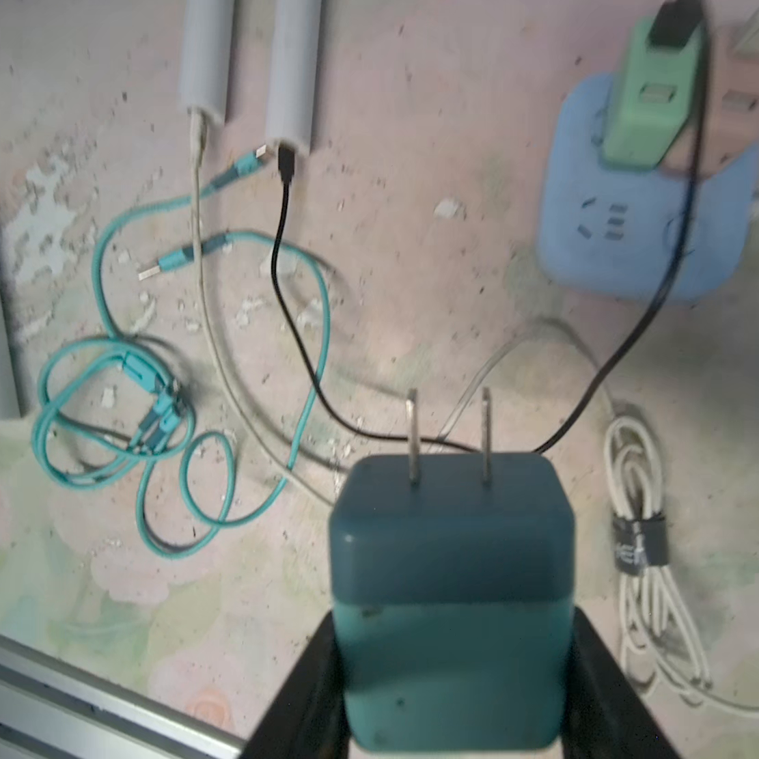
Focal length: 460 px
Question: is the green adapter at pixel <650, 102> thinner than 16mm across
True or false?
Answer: False.

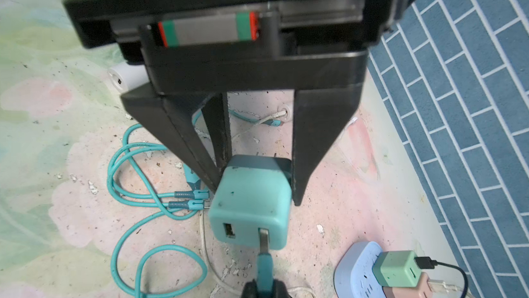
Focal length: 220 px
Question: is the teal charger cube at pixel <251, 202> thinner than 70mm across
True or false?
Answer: True.

